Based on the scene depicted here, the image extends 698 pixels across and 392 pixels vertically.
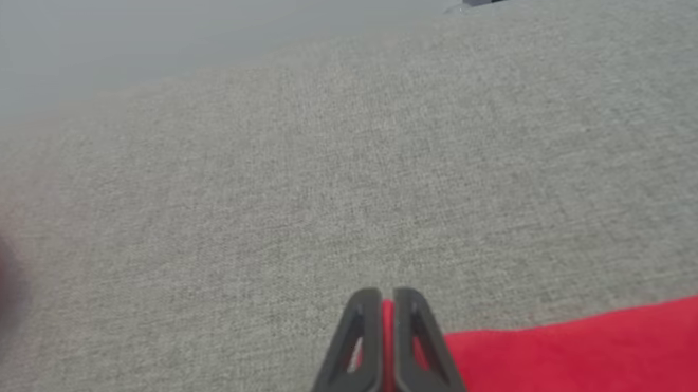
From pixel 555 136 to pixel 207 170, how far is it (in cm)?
12.6

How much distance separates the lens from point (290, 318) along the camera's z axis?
139mm

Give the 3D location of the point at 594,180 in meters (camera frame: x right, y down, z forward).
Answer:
(0.074, -0.005, 0.152)

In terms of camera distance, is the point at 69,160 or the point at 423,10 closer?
the point at 69,160

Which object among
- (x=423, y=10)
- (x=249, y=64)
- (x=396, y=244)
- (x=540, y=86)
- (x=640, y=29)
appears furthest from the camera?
(x=423, y=10)

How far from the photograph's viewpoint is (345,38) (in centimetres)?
27.5

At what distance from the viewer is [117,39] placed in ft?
1.868

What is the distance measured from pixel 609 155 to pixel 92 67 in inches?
22.32

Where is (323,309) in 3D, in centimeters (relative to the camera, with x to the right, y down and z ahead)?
(-0.7, 3.1, 13.9)

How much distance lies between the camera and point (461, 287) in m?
0.133

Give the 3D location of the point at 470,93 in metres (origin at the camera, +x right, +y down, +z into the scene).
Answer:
(0.047, -0.039, 0.204)

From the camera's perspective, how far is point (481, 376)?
11.2 centimetres

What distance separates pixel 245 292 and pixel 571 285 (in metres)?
0.089

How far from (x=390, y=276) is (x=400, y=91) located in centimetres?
10.0

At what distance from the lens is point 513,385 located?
0.110 meters

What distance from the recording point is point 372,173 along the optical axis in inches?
7.02

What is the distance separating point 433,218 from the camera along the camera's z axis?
155 mm

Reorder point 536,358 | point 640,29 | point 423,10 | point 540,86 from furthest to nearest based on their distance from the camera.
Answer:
point 423,10, point 640,29, point 540,86, point 536,358

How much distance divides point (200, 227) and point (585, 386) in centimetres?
12.7

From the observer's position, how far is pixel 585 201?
0.480 feet

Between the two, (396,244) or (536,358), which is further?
(396,244)

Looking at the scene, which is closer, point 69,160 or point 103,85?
point 69,160

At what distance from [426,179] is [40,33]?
21.14 inches
